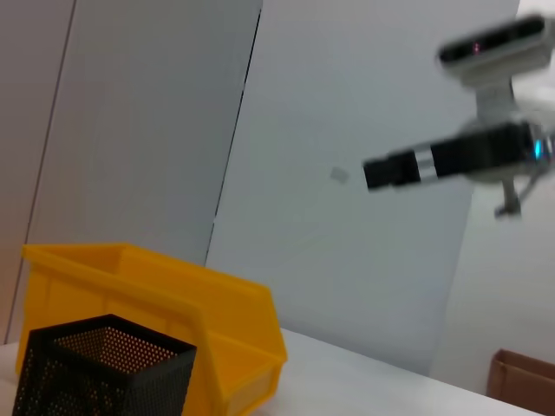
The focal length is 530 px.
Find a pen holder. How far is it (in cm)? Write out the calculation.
Position in the image: (105, 368)
Edges: (23, 365), (193, 365)
Size in the image = 193 - 23 = 170 px
Physical size: about 9.8 cm
Depth = focal length * physical size / size in the image = 530 * 9.8 / 170 = 30.6 cm
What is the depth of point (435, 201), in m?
0.838
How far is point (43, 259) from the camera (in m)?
0.452
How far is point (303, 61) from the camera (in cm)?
90.5
